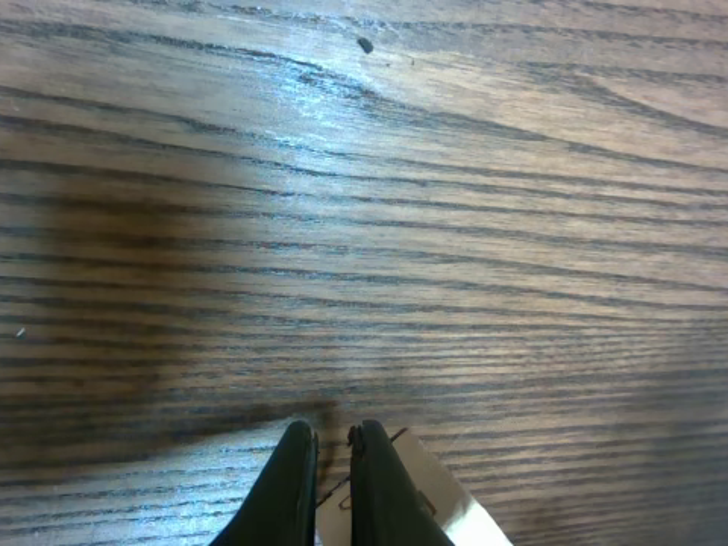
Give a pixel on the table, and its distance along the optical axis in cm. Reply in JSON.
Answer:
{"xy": [296, 182], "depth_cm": 9.8}

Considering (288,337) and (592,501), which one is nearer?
(288,337)

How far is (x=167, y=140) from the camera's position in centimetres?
8.9

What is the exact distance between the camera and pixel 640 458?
14.4 cm

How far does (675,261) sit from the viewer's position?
0.445 ft

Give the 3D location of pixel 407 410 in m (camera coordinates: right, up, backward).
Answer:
(0.010, -0.032, -0.115)

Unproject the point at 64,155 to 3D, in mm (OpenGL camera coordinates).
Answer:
(-53, 21, -83)

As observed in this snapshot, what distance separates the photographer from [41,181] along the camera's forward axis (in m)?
0.083

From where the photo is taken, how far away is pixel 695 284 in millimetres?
139

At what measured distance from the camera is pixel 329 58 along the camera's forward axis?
3.80 inches

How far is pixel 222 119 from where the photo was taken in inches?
3.60

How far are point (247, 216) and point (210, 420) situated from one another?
43 mm

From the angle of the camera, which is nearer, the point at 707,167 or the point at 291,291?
the point at 291,291

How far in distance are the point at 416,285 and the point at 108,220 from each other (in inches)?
2.53

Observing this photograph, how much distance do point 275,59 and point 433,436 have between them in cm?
9.0

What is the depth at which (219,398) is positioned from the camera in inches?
3.93

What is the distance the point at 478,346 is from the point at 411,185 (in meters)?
0.042

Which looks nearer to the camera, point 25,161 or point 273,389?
point 25,161
